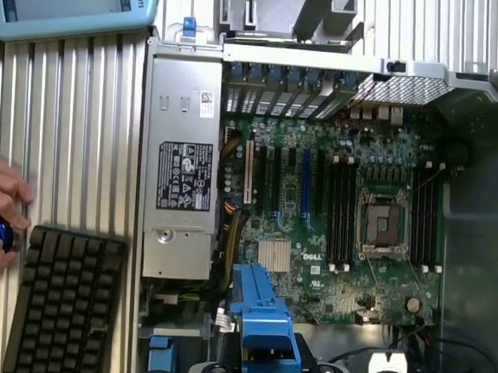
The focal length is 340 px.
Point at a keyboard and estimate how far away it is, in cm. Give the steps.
Location: (61, 331)
Edges: (13, 318), (109, 338)
Size in pixels = sqrt((109 - 13)^2 + (338 - 318)^2) = 98 px
Real size: about 12.4 cm
Depth = focal length * real size / size in pixels = 340 * 12.4 / 98 = 43.0 cm
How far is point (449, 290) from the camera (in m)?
0.477
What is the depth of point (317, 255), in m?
0.477
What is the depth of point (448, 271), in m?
0.483
